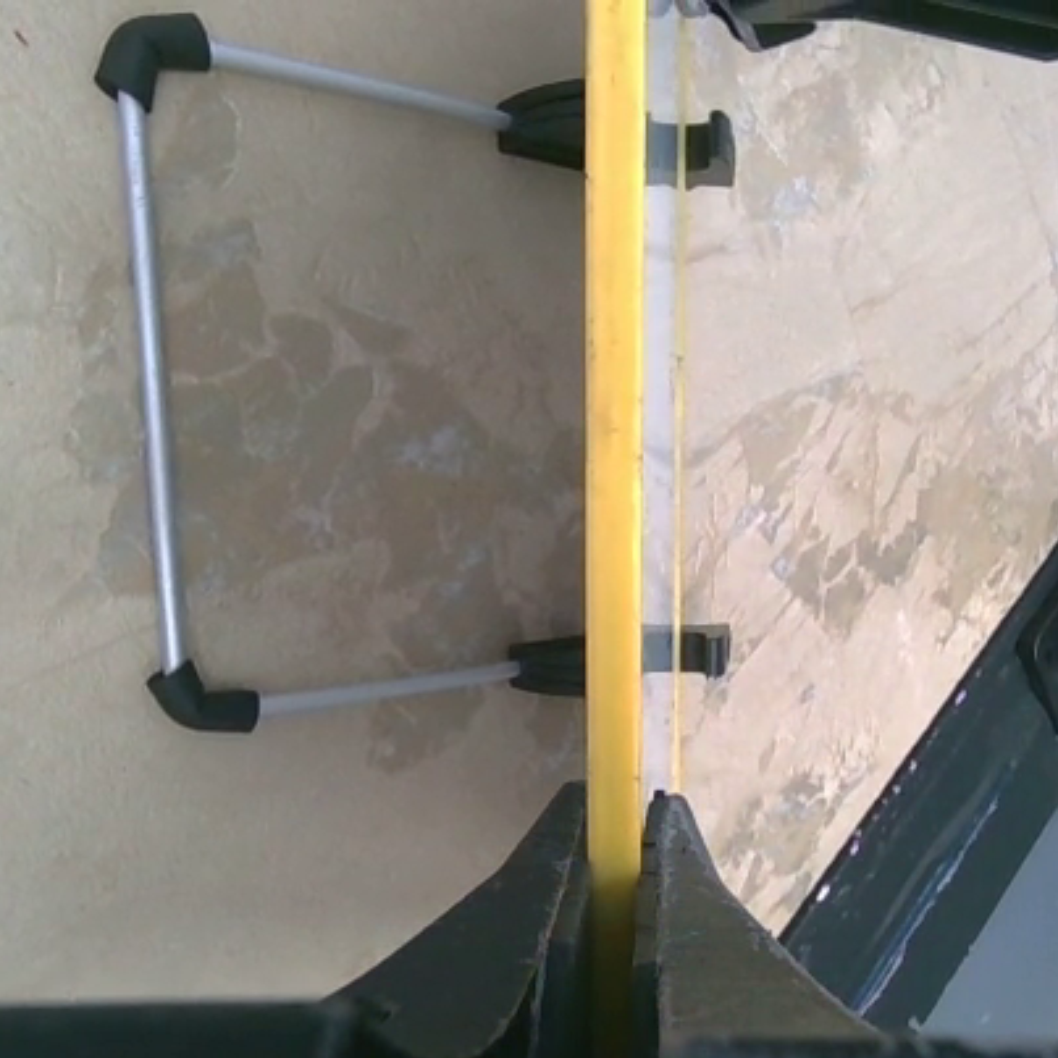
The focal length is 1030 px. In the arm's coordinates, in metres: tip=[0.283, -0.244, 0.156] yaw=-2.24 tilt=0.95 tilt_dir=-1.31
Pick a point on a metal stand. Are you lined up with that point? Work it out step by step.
Metal stand: pixel (156, 395)
Where the gripper would land, going straight down: (274, 674)
Offset right in the picture ≈ -0.026 m
Offset up in the picture ≈ 0.067 m
Picture right, in the arm's axes = (cos(yaw), sin(yaw)) = (cos(-2.24), sin(-2.24)) = (-0.620, -0.784)
Picture up, in the arm's axes = (-sin(yaw), cos(yaw)) = (0.784, -0.620)
Move = offset right × picture right + offset up × picture up = -0.026 × (-0.620, -0.784) + 0.067 × (0.784, -0.620) = (0.069, -0.021) m
Goal = tip + move = (0.283, -0.244) + (0.069, -0.021) = (0.352, -0.265) m
Distance to move = √(0.069² + (-0.021)²) = 0.072 m
Lined up (within 0.02 m)? 0.072 ≥ 0.02, so no
